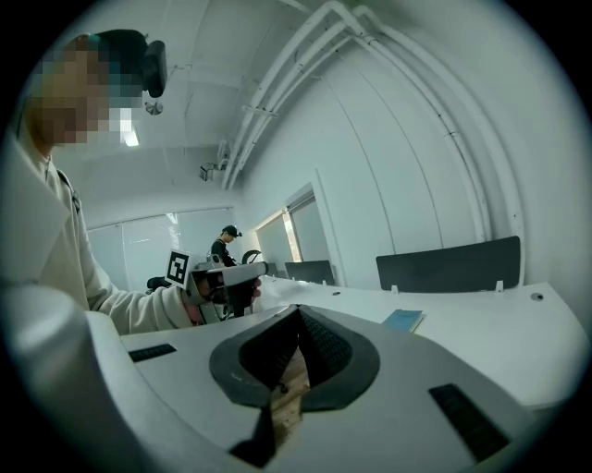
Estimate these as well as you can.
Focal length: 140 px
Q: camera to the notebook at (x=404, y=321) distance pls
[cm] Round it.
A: The camera is 48 centimeters from the notebook at (x=404, y=321).
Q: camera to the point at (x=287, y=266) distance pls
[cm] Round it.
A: The camera is 181 centimeters from the point at (x=287, y=266).
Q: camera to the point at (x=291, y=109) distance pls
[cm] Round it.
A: The camera is 137 centimeters from the point at (x=291, y=109).
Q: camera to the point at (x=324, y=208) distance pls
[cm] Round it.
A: The camera is 127 centimeters from the point at (x=324, y=208).
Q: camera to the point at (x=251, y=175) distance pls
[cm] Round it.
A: The camera is 254 centimeters from the point at (x=251, y=175).
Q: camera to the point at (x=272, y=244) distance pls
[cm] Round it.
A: The camera is 255 centimeters from the point at (x=272, y=244).
